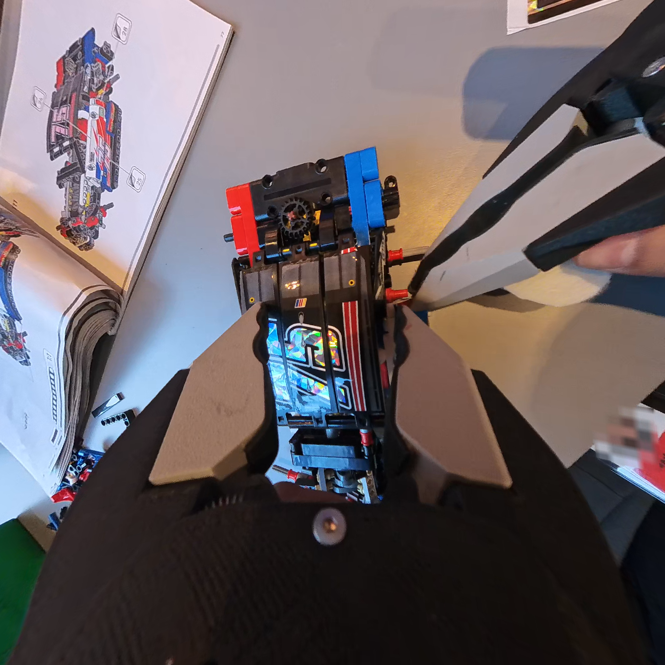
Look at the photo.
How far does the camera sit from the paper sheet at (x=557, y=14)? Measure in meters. 0.146
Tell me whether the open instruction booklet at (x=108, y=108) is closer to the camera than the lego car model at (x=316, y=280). Nope
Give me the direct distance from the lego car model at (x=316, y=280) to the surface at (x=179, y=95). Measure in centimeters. 19.9
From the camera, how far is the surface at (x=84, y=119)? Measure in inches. 9.4
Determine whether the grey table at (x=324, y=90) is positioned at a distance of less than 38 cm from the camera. Yep
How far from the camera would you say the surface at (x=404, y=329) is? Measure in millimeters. 111
